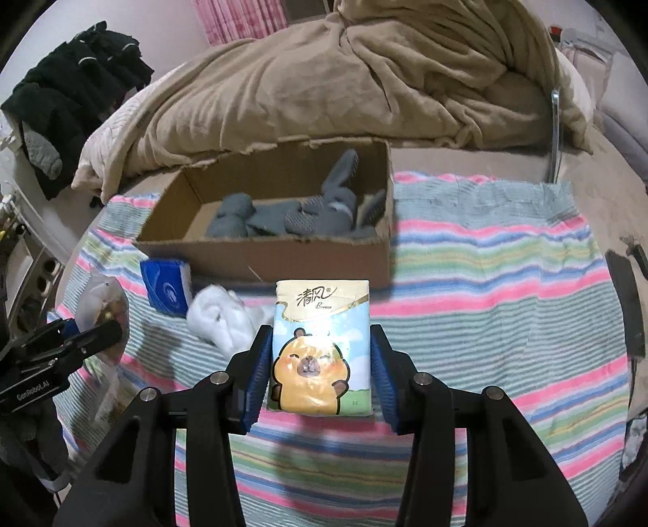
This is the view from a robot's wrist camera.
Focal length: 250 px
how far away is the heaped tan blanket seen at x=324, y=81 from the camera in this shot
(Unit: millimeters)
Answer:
329 millimeters
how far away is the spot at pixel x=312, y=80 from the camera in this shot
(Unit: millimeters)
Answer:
333 millimeters
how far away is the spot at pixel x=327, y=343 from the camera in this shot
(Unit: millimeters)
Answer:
103 millimeters
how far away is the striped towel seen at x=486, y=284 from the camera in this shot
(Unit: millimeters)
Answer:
176 millimeters
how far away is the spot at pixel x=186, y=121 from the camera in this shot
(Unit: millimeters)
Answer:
408 millimeters
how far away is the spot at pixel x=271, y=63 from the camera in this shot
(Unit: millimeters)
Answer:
354 millimeters
